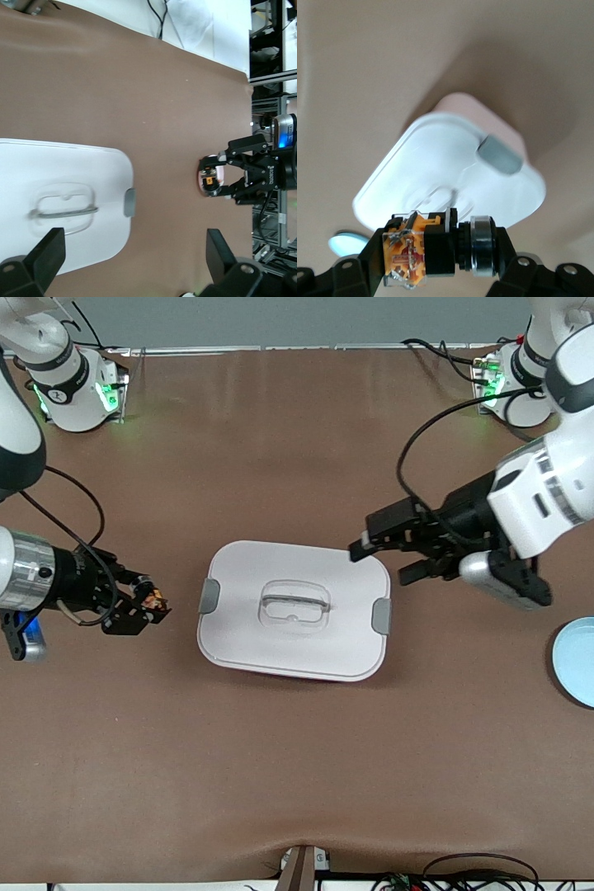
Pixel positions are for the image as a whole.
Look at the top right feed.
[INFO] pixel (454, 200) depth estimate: 14.5 inches.
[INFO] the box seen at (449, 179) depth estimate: 14.3 inches.
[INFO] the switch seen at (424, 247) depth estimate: 5.3 inches.
